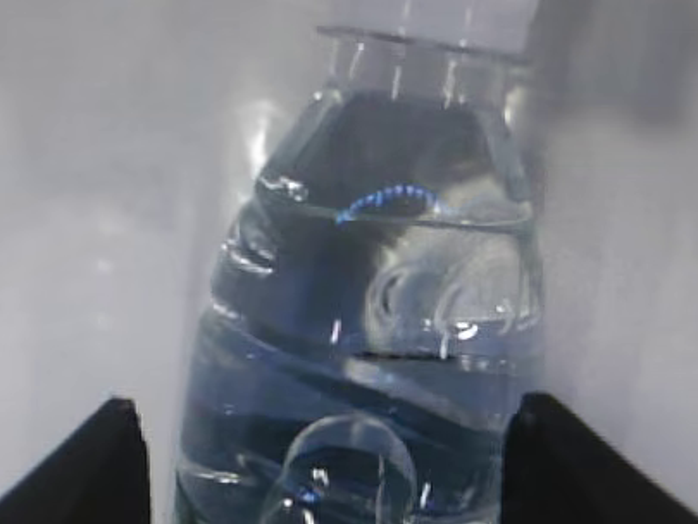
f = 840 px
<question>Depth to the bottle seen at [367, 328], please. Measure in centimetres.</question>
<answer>12.4cm</answer>
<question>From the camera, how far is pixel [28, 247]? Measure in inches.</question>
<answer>7.1in</answer>
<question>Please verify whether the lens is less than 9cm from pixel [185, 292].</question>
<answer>No</answer>
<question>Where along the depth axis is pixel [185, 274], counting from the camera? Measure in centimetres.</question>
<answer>17.8cm</answer>
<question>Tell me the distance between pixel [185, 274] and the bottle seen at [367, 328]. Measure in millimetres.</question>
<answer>66mm</answer>
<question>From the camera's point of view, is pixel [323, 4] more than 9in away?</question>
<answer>No</answer>
